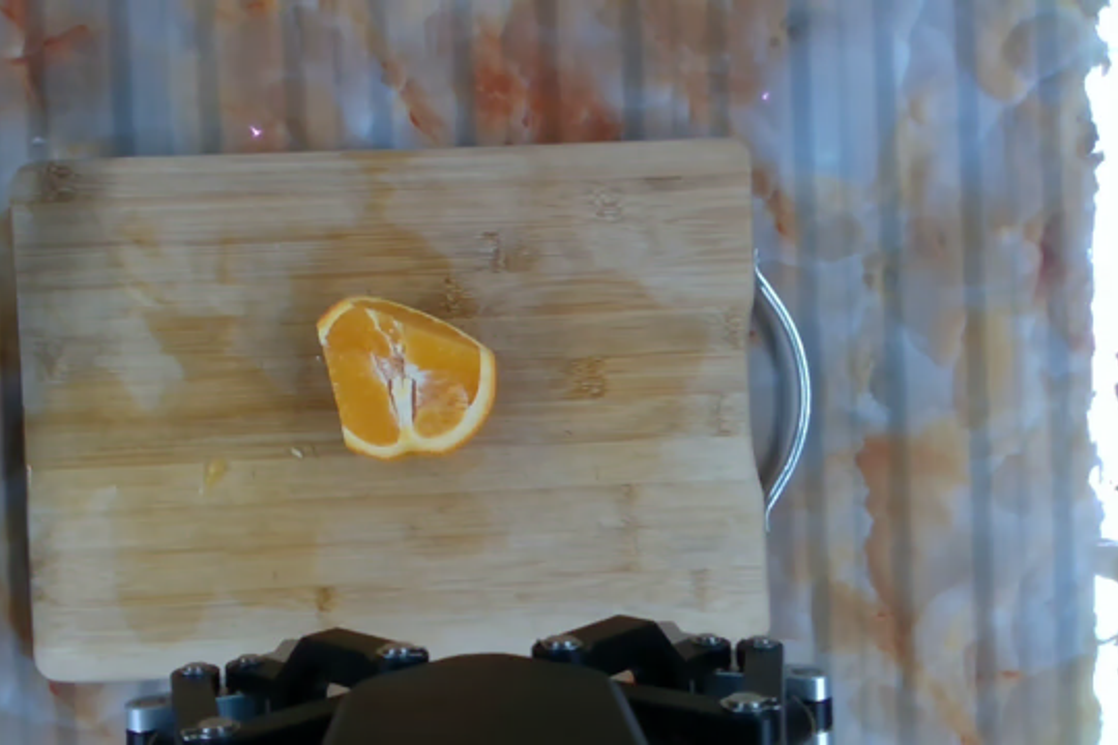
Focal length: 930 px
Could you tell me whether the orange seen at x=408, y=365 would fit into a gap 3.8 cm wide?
no
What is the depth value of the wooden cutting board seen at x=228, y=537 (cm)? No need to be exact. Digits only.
42
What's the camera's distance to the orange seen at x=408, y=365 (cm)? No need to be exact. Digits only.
39
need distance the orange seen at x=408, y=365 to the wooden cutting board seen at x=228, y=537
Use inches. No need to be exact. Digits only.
5
